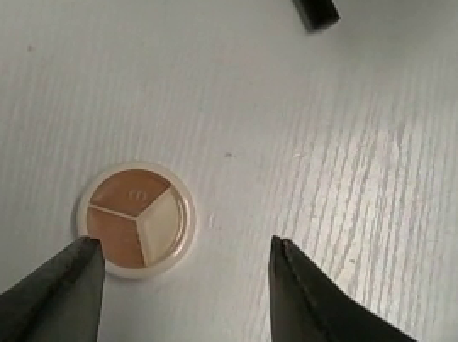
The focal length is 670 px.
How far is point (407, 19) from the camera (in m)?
0.310
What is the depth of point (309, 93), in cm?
30.2
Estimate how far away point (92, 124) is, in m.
0.296
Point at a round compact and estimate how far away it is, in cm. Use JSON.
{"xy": [134, 209], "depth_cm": 27.7}
